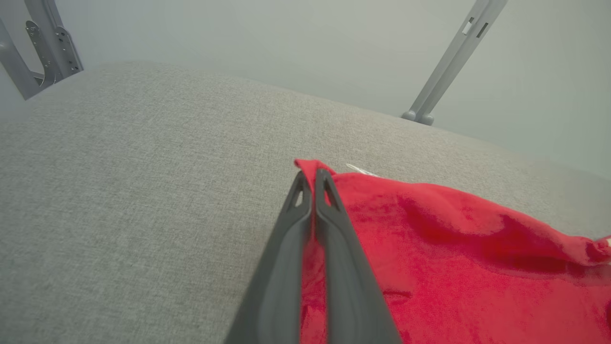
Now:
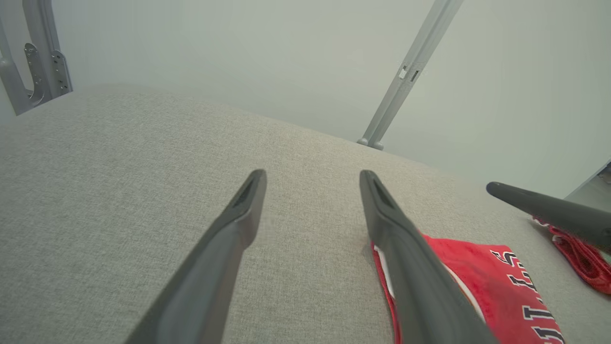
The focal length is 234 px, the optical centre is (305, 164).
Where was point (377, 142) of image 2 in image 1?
[426, 115]
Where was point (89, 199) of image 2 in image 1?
[82, 251]
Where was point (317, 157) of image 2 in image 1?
[382, 151]
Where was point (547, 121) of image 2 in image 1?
out of view
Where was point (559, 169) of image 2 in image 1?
out of view
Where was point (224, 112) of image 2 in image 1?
[255, 93]
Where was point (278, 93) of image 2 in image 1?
[311, 60]
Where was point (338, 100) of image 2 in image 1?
[383, 65]
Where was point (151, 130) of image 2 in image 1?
[163, 128]
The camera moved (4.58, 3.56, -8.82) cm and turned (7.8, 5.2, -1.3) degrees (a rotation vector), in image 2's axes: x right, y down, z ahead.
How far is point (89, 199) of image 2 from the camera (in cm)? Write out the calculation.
In image 1: (82, 251)
Lens distortion: too large to triangulate
Estimated depth ≈ 20.2 cm
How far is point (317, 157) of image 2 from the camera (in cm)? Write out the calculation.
In image 1: (382, 151)
Lens distortion: small
Without the rotation = (382, 151) rotated by (-7.8, -5.2, 1.3) degrees = (359, 184)
Disparity in x = 359 − 317 = 42 px
Pixels from centre = 359 − 305 = 54 px
Depth = (focal length × move right − pixels from centre × move ahead) ÷ disparity = (234 × 4.58 − 54 × (-8.82)) ÷ 42 = (1071.72 − (-476.28)) ÷ 42 = 1548 ÷ 42 = 36.9 cm
